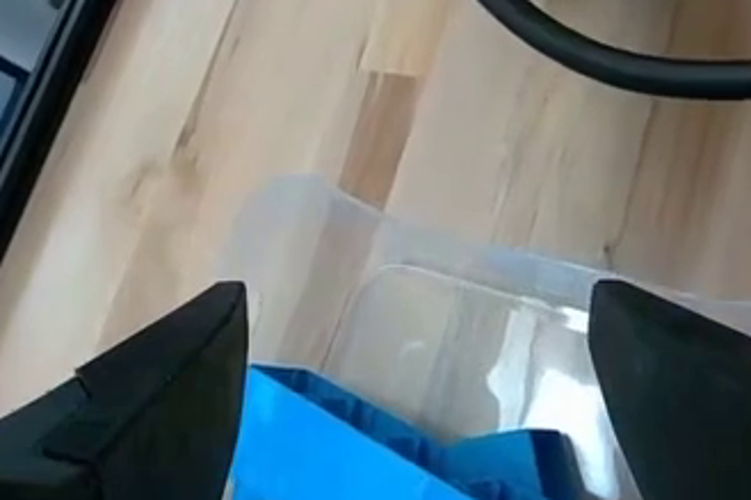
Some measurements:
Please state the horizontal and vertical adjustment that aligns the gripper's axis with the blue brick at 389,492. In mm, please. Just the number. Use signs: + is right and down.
[1, 98]
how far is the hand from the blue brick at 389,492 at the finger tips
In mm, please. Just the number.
121
